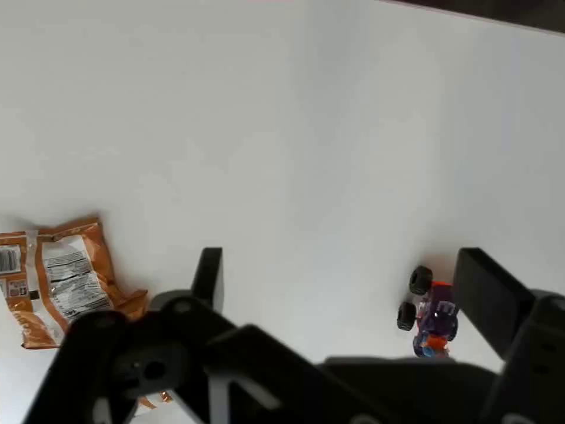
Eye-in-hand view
dist the spot at 154,80 to the barcode at 5,259? (in cm)
About 26.4 cm.
How far away from the viewer does the barcode at 5,259 sit? (in cm)
About 46.4 cm.
What is the true 3D distance from the spot at 222,143 to the spot at 337,164? (in cm)
About 11.3 cm.
Estimate how far from the lens the spot at 80,334 is. (in cm)
About 9.9 cm.
Is the spot at 177,224 at less than 30 cm from the camera?
No.
Distance from the spot at 364,275 to the spot at 80,334? (in cm)
About 37.1 cm.
Is the spot at 2,394 more in the foreground than the spot at 337,164?
No.
